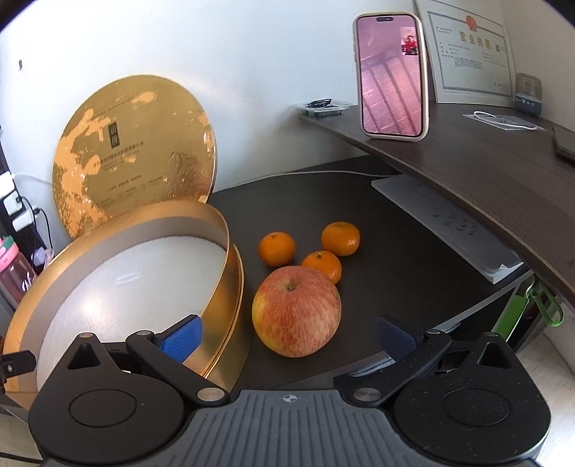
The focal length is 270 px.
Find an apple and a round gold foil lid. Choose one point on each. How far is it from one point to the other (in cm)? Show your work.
Apple: at (296, 307), depth ~ 20.2 cm
Round gold foil lid: at (138, 143), depth ~ 39.1 cm
Difference in the image plane ~ 36.0 cm
Depth difference = 39.1 - 20.2 = 18.9 cm
Total distance = sqrt(difference in the image plane**2 + depth difference**2) = sqrt(36.0**2 + 18.9**2) = 40.7 cm
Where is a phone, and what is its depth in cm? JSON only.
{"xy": [388, 41], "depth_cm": 21.9}
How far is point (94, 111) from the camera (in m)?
0.355
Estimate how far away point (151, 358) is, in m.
0.069
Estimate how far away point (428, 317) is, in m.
0.238
